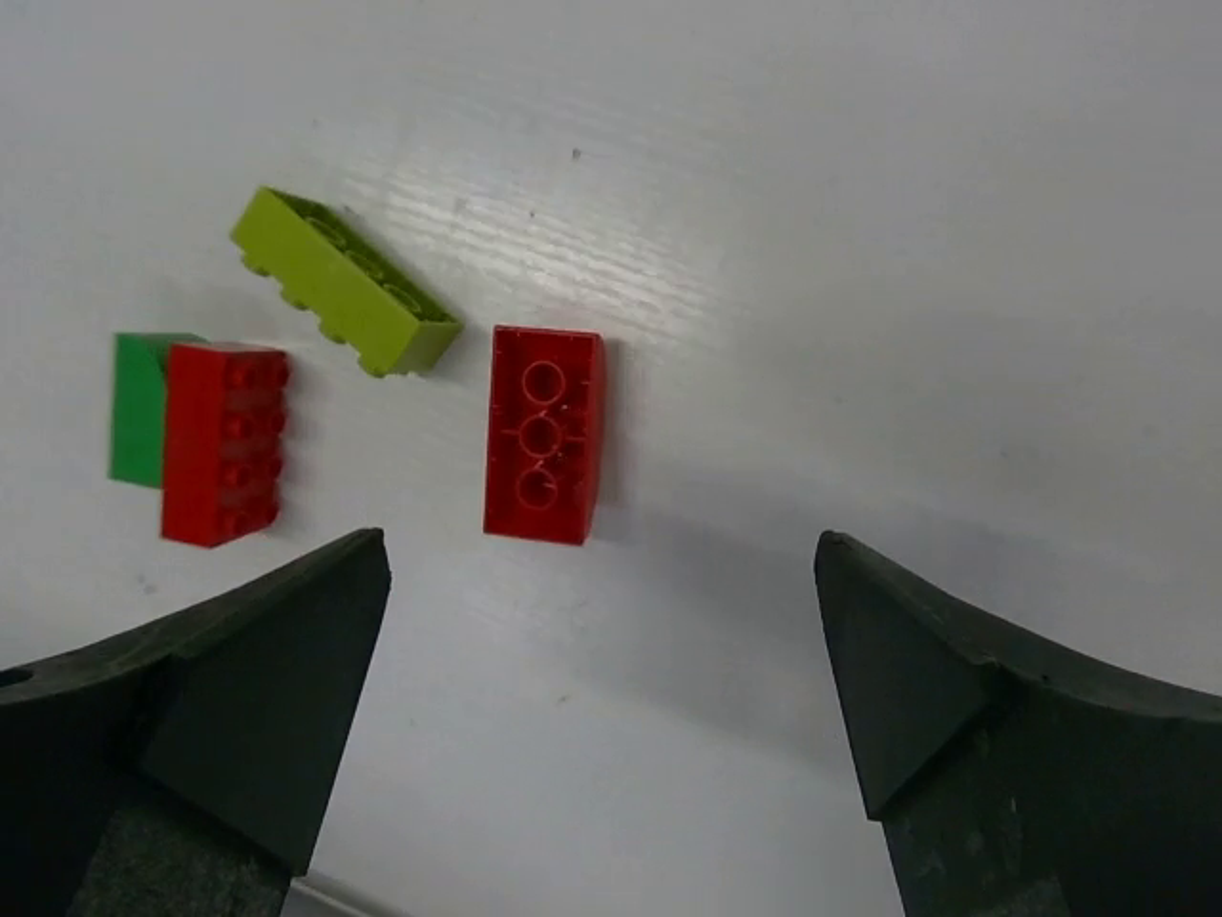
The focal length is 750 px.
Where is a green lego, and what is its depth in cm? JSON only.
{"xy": [367, 304], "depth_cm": 21.5}
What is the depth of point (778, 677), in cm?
24.3
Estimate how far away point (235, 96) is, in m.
0.24
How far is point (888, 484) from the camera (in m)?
0.23
